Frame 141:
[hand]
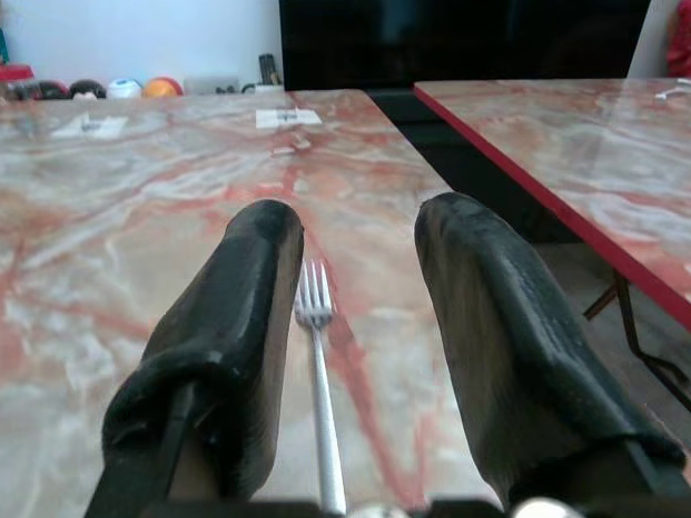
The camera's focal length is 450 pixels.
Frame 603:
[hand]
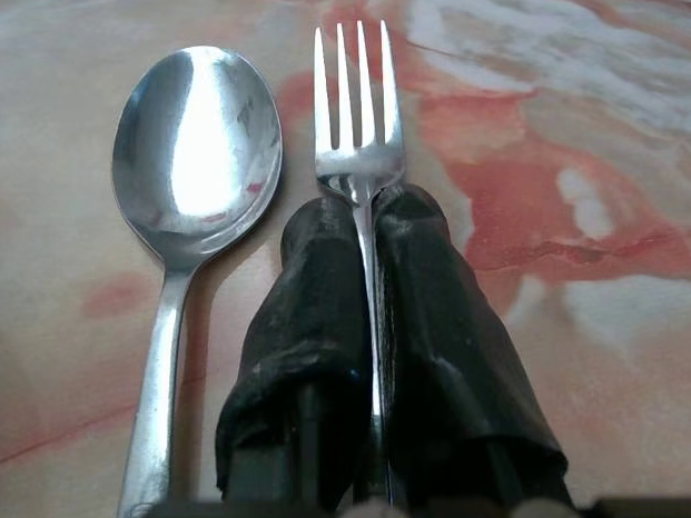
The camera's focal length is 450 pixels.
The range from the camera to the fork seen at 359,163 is 125 millimeters.
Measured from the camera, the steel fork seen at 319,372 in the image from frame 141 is 252 millimeters away.
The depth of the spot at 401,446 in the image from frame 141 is 214 millimeters.
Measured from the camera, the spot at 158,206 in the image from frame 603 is 101 millimeters away.
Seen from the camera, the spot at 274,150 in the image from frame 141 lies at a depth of 592 millimeters.
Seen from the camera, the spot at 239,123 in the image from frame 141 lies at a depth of 711 millimeters.
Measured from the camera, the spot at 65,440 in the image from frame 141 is 215 millimeters away.
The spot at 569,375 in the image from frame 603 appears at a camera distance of 94 millimeters.
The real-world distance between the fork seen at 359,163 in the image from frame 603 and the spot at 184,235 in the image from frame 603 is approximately 52 millimeters.
